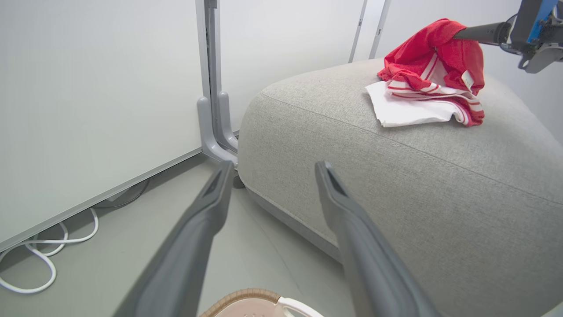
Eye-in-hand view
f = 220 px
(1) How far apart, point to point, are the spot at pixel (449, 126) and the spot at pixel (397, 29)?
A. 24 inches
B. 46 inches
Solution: B.
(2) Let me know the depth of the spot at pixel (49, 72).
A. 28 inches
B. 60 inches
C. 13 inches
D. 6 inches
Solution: C.
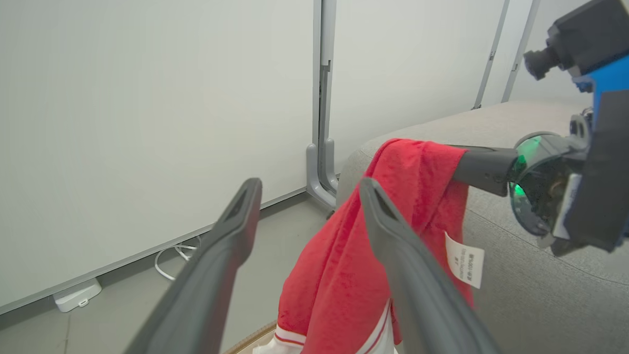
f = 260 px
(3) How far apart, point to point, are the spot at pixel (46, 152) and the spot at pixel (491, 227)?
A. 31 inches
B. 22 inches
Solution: A.
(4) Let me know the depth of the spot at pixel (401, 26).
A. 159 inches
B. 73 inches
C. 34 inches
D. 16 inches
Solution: C.
